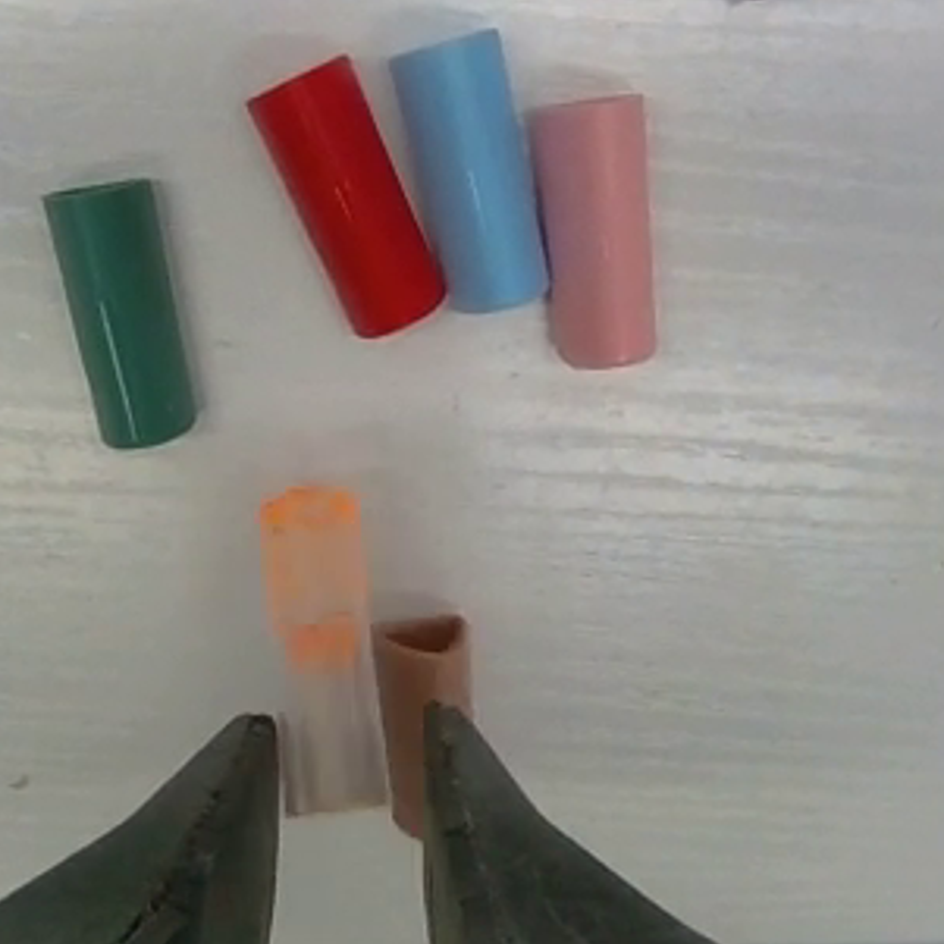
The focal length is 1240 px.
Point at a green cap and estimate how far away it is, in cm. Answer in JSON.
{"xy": [111, 243], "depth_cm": 14.2}
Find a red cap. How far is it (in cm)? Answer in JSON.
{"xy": [318, 127], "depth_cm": 13.8}
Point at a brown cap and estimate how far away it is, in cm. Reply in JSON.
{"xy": [418, 653], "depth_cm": 16.6}
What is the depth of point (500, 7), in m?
0.142
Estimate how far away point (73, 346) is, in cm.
15.4
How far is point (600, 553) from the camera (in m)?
0.168
